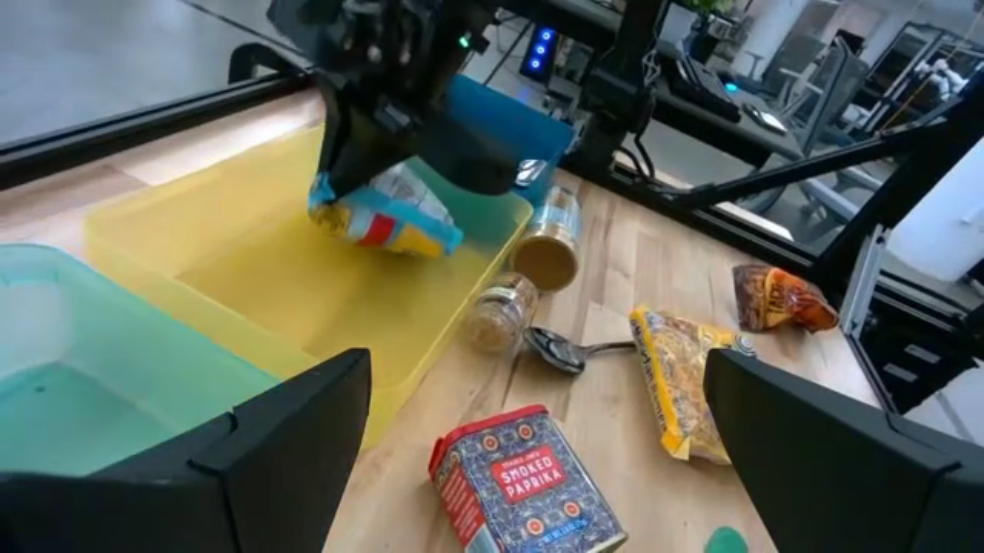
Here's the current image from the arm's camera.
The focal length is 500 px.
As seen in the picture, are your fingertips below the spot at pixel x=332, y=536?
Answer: no
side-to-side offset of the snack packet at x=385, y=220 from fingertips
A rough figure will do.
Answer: 9 cm left
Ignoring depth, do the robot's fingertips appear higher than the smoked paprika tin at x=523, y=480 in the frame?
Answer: yes
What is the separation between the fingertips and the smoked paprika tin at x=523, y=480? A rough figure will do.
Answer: approximately 15 cm
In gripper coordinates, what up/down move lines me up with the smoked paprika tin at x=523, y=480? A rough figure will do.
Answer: 12 cm down
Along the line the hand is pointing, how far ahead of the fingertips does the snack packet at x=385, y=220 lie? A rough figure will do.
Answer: approximately 24 cm
